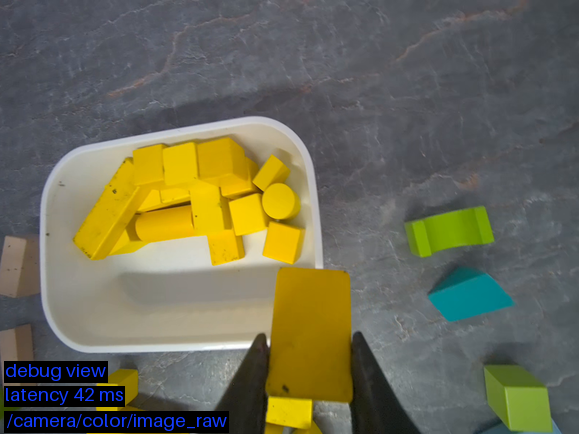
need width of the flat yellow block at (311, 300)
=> 2.9 cm
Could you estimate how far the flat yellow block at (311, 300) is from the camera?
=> 9.2 cm
